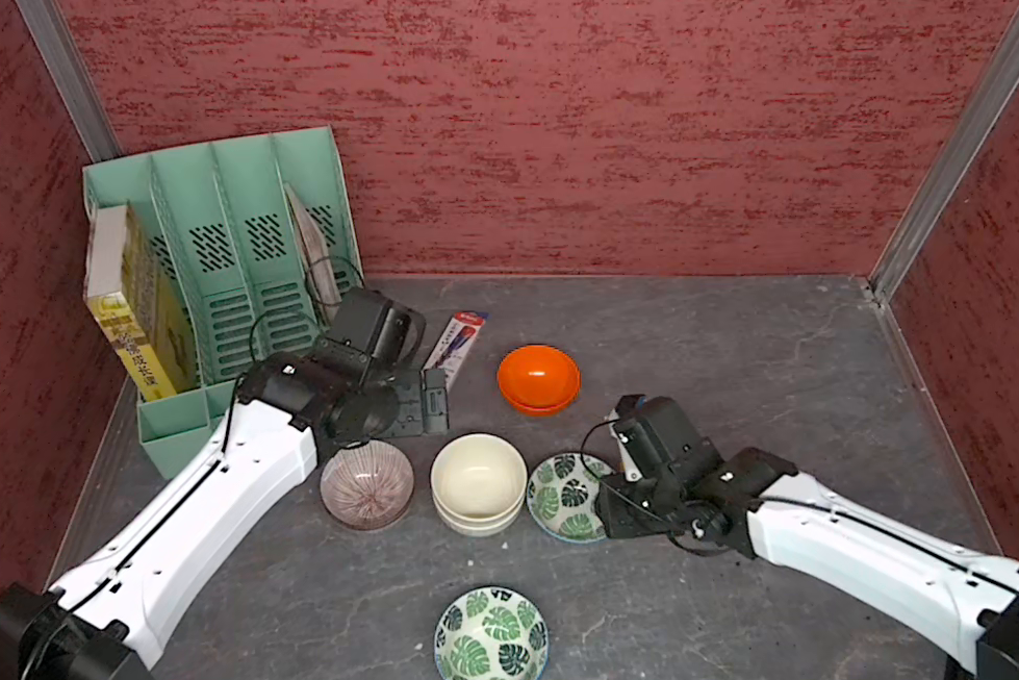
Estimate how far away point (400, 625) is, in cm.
87.8
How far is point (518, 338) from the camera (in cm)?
115.4
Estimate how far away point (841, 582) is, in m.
0.548
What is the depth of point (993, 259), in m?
1.014
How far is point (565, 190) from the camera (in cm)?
113.4
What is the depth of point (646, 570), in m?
0.922
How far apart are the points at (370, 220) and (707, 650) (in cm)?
77.1
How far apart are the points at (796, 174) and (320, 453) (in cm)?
86.7
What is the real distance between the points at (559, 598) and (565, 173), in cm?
59.8
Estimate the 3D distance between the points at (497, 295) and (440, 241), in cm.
12.6
